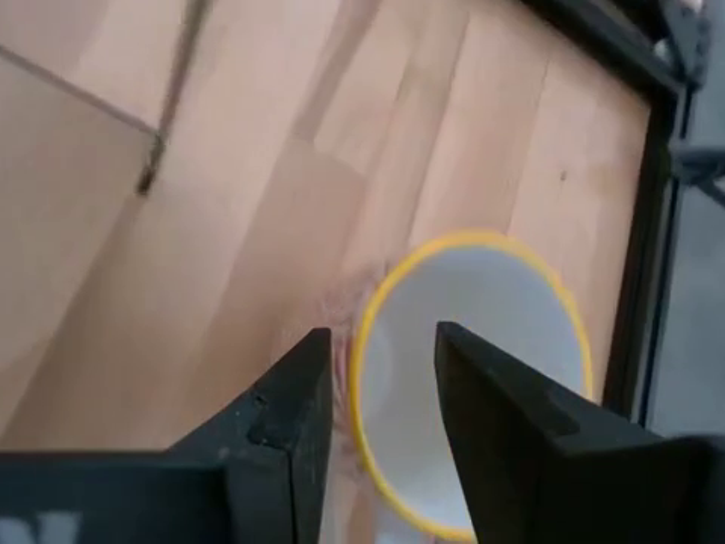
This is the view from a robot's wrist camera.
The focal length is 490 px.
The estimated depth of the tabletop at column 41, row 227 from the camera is 6.7 inches.
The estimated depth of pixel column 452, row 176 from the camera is 10.8 inches.
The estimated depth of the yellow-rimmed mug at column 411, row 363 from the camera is 8.9 inches.
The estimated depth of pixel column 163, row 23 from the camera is 8.3 inches.
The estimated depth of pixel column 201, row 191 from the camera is 8.2 inches.
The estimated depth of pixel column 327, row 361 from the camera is 3.4 inches.
